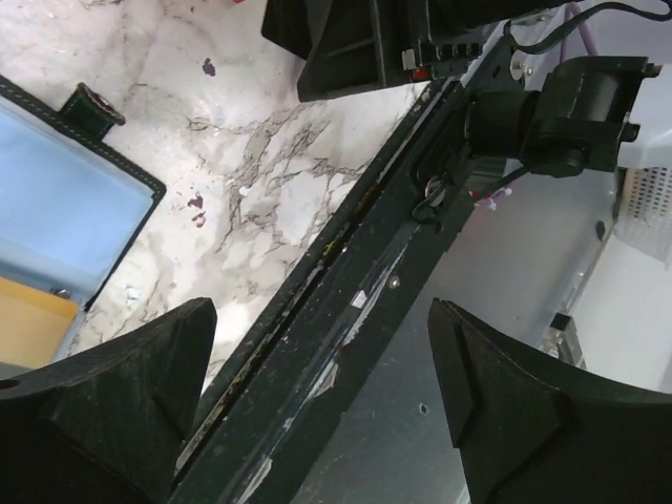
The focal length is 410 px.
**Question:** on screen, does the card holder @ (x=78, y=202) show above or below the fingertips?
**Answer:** above

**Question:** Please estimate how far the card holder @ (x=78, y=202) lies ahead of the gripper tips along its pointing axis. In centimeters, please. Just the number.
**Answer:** 7.2

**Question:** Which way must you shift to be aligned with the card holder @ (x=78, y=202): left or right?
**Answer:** left

